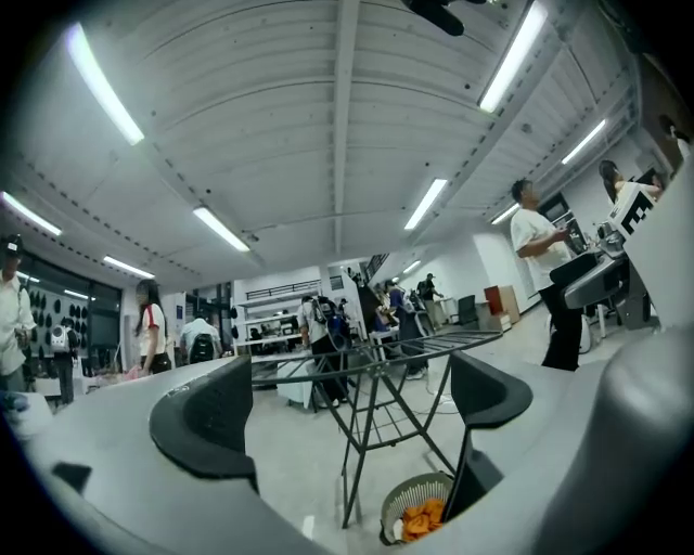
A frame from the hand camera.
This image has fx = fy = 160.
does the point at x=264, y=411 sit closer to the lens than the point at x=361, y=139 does No.
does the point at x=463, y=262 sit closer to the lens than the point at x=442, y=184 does No.
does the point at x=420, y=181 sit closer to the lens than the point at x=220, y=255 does Yes.
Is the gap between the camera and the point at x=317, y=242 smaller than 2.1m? No.
